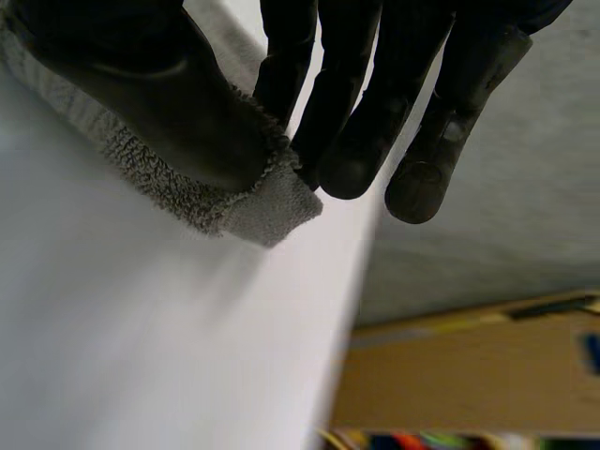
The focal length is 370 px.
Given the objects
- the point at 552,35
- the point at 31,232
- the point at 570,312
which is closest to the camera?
the point at 31,232

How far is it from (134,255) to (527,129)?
656 millimetres

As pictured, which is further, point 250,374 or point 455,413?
point 455,413

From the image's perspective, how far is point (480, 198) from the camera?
70.9 cm

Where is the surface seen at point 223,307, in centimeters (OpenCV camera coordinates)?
(-4.1, 4.8, 20.7)

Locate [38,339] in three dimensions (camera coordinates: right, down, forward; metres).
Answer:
(-0.092, 0.042, 0.130)

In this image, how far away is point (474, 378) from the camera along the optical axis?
2.544 ft

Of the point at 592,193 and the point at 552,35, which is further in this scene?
the point at 592,193

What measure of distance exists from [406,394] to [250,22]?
83.2 cm

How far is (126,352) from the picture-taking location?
0.156 m

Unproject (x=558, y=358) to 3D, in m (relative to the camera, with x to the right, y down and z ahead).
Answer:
(0.509, 0.266, 0.711)

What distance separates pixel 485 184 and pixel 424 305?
1.263ft

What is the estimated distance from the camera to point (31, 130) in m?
0.134

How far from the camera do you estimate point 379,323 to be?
1.031 meters

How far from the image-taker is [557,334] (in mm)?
745

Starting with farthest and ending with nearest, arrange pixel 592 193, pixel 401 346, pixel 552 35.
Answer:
pixel 401 346 → pixel 592 193 → pixel 552 35

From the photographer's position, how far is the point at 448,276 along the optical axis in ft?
2.807

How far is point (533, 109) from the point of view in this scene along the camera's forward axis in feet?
1.915

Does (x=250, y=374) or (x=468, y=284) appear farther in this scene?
(x=468, y=284)

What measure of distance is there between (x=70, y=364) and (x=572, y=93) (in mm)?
699

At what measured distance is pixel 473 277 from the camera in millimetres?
836

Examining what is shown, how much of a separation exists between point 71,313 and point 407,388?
85.7 centimetres

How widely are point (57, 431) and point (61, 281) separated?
5.4 cm
